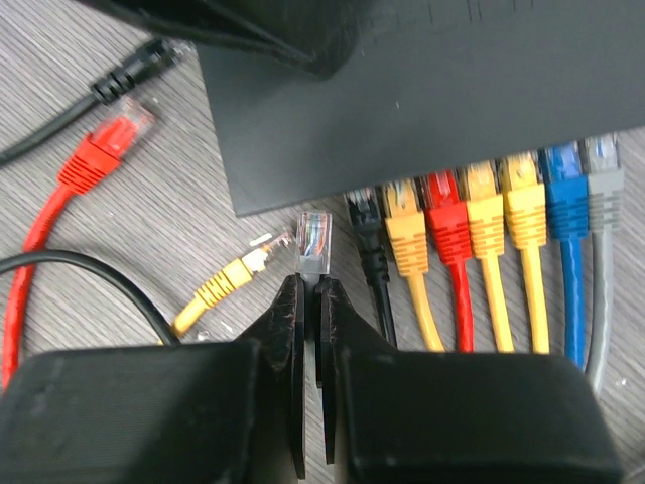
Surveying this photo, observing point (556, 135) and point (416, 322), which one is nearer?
point (556, 135)

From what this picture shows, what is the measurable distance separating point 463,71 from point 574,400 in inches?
4.71

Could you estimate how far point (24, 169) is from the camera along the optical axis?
15.6 cm

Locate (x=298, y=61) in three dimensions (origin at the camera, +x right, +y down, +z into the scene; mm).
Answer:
(-7, -49, 108)

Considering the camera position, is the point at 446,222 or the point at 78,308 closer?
the point at 446,222

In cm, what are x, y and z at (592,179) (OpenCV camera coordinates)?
(9.4, -2.2, 13.7)

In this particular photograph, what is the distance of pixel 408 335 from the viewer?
160 mm

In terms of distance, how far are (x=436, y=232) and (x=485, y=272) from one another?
1.01 inches

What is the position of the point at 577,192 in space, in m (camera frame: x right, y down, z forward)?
(0.089, -0.017, 0.137)

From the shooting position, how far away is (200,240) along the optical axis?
158mm

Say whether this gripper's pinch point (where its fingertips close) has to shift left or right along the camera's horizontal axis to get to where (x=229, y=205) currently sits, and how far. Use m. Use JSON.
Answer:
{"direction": "left", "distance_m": 0.035}

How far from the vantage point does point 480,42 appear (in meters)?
0.126

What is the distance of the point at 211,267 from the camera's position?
15.9 cm

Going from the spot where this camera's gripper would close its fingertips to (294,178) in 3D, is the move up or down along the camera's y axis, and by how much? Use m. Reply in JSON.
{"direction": "up", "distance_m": 0.039}

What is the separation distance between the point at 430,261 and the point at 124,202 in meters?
0.125

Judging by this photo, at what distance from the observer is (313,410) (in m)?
0.163

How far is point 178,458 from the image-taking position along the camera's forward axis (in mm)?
32

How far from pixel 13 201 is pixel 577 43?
0.215m

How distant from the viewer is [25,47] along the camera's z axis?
0.499 feet

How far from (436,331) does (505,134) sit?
0.073 m

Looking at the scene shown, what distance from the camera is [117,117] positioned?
0.461ft

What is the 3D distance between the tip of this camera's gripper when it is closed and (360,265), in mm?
21

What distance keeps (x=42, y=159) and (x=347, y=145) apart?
123 millimetres

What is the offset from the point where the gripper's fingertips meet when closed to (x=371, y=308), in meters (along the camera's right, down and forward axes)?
(0.022, 0.009, 0.010)
